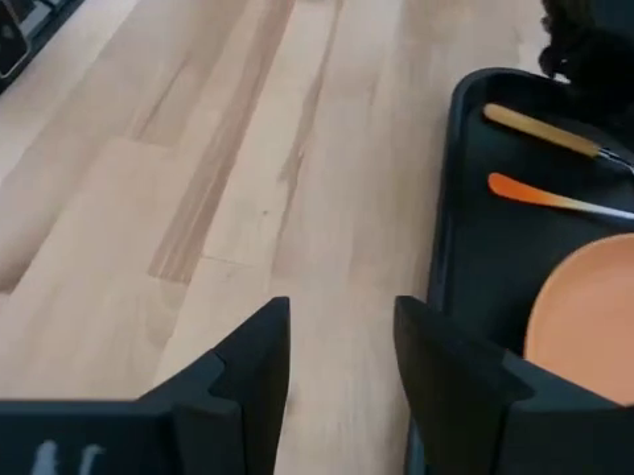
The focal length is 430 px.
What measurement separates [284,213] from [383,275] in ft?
0.253

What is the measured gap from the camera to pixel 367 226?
29.4cm

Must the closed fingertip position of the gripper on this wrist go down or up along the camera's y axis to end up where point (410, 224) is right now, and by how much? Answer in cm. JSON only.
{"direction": "up", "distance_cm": 2.8}

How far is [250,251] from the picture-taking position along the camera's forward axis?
26.9 cm

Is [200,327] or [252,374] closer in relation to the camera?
[252,374]

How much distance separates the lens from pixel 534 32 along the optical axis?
1.513ft

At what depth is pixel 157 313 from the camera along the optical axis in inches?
9.42

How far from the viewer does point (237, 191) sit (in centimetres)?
29.2

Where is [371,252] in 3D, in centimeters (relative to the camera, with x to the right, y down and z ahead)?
(3.6, 1.0, 28.3)

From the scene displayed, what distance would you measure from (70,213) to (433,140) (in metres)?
0.271

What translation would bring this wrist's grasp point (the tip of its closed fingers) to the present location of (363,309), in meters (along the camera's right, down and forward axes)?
(0.022, 0.024, 0.151)

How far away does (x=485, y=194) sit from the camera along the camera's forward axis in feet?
1.068

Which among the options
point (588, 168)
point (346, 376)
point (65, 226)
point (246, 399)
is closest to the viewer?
point (246, 399)

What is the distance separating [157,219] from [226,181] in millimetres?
54

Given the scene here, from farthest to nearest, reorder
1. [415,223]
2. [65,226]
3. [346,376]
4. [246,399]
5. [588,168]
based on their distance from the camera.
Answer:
[588,168], [415,223], [65,226], [346,376], [246,399]

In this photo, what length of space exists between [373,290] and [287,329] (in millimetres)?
182

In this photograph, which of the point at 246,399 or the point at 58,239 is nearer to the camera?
the point at 246,399

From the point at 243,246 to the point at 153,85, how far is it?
0.542 feet

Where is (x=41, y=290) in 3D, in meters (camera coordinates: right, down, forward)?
(-0.156, 0.030, 0.235)

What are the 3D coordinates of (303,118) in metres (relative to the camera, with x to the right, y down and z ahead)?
(-0.011, -0.095, 0.341)

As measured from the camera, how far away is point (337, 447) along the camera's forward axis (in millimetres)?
217

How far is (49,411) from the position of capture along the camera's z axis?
34 mm

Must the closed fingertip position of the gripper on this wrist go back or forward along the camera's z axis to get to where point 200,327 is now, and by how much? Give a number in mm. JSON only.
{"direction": "forward", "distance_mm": 129}

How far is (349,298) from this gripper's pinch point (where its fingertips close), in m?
0.155

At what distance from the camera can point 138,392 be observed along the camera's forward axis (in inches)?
8.48

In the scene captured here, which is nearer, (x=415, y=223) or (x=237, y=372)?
(x=237, y=372)

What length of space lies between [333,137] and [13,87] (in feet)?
0.805
